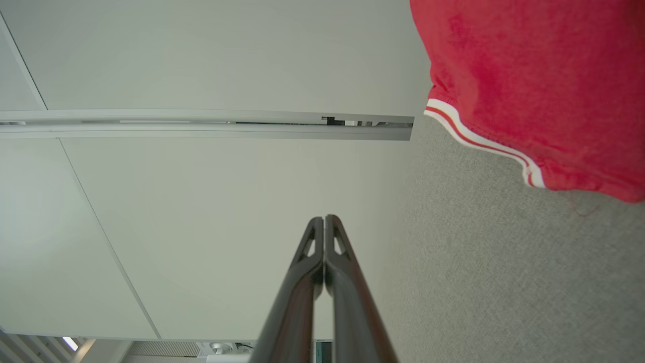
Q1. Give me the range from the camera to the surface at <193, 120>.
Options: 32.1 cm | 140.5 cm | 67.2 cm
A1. 67.2 cm

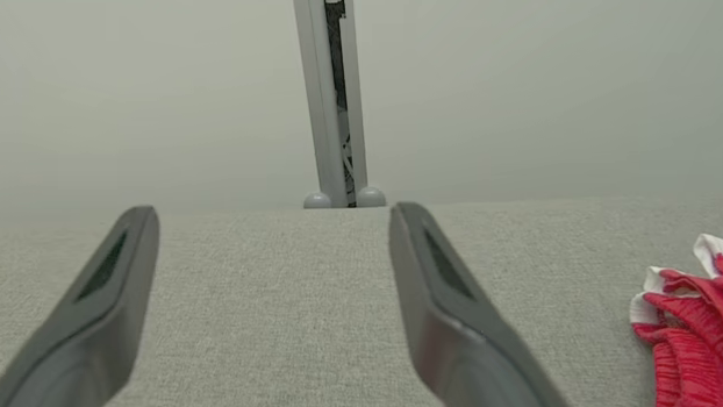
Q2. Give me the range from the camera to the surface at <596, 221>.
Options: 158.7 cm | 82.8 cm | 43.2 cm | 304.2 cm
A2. 43.2 cm

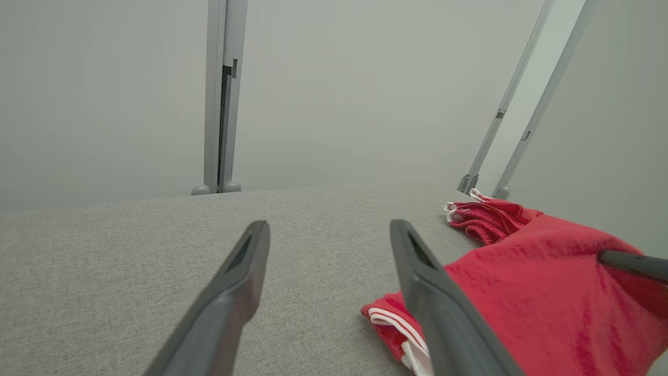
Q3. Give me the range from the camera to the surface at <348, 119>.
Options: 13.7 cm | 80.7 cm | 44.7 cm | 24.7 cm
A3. 80.7 cm

